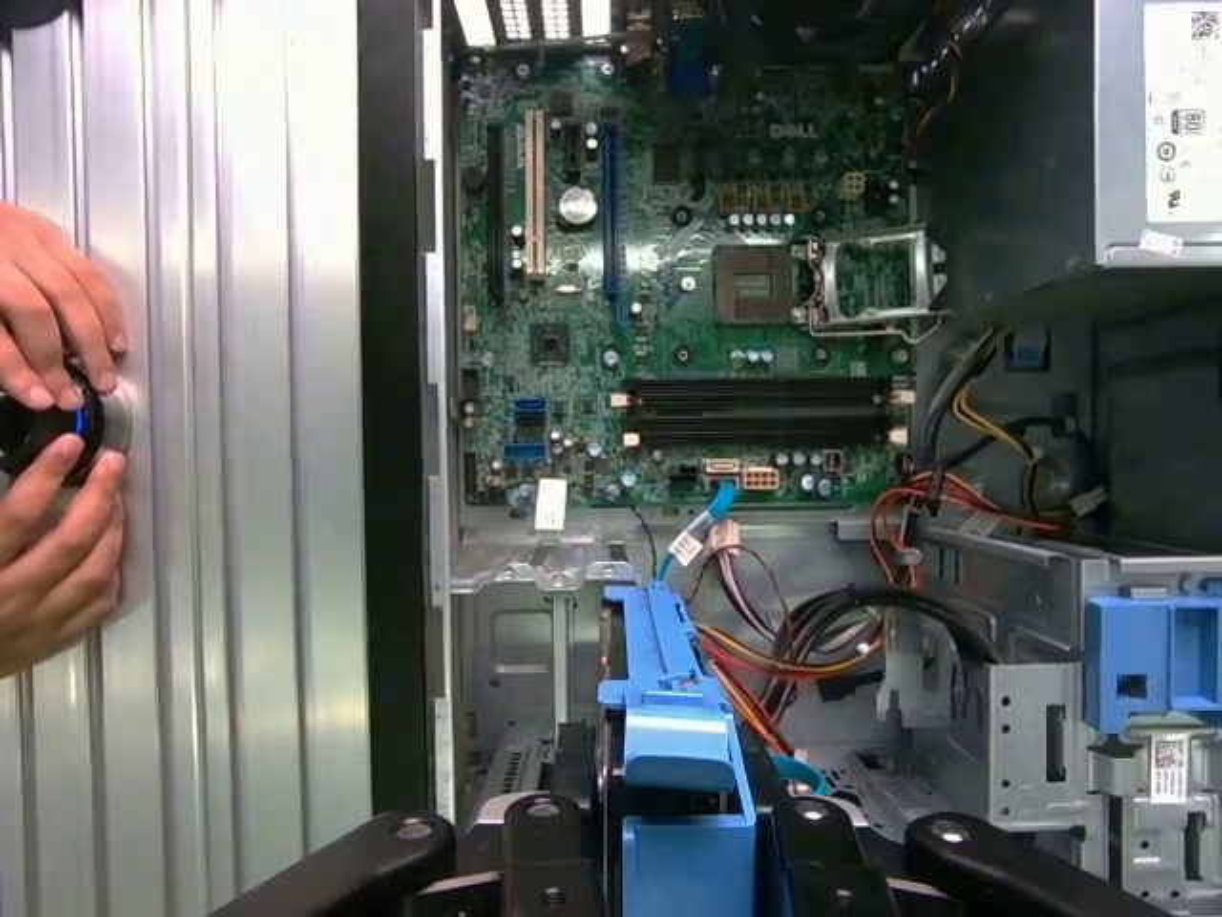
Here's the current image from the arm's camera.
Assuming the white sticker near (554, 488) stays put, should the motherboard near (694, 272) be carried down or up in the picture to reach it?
down
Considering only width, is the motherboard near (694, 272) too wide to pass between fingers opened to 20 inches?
no
